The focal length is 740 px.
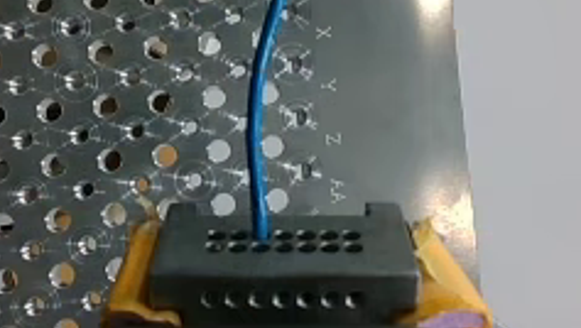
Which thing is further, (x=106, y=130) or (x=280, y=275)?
(x=106, y=130)

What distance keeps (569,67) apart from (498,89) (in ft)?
0.097

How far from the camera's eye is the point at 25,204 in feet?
0.870

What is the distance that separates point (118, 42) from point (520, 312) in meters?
0.186

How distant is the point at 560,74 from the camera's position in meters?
0.290

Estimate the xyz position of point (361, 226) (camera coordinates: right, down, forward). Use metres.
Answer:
(0.012, 0.010, 0.123)

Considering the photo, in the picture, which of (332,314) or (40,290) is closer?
(332,314)

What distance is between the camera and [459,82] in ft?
0.914

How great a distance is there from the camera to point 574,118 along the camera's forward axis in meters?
0.290

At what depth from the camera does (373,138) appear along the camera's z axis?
10.85 inches

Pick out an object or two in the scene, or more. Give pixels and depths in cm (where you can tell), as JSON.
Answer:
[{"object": "blue cable", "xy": [268, 52]}, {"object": "black connector", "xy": [283, 255], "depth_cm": 11.5}]

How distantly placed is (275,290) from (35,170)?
0.180 m

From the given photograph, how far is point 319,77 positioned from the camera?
0.275 meters

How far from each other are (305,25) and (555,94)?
101 mm

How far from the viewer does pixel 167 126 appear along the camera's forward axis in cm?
27.0

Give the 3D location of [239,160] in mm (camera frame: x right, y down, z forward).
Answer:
(-19, -1, 271)

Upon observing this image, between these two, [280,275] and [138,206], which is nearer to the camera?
[280,275]

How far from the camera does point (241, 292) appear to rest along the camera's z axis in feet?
0.362
